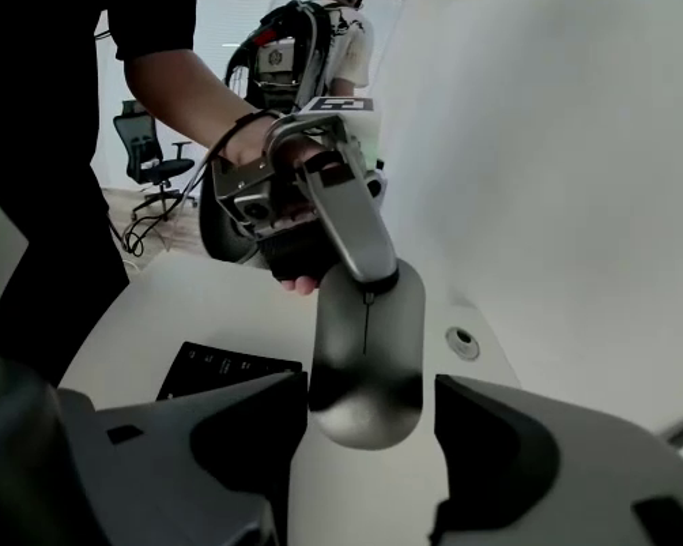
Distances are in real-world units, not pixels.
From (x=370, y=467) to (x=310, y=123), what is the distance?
0.953 feet

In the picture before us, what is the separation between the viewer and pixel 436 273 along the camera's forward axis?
0.587m

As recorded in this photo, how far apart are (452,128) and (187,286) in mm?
867

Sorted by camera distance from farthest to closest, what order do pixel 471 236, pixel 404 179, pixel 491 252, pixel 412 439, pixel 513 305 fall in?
pixel 404 179
pixel 471 236
pixel 491 252
pixel 513 305
pixel 412 439

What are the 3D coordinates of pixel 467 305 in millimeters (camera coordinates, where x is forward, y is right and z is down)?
(421, 291, 76)

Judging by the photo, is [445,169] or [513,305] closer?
[513,305]

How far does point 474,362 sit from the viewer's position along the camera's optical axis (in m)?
0.262

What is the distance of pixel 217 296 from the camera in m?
0.260

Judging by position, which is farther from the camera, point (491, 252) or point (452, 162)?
point (452, 162)

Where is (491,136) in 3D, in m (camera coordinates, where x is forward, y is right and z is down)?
(0.384, 0.369, -0.353)

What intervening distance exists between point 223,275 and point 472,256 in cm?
50.7

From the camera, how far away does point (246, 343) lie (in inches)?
8.72

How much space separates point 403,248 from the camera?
891 millimetres

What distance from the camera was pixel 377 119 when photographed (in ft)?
0.447

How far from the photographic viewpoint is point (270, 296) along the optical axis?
0.929 ft

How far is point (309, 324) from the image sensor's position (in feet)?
0.861

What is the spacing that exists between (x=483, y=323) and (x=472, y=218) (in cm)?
26.8

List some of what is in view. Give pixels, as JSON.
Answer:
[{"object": "grey mouse", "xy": [366, 350]}]
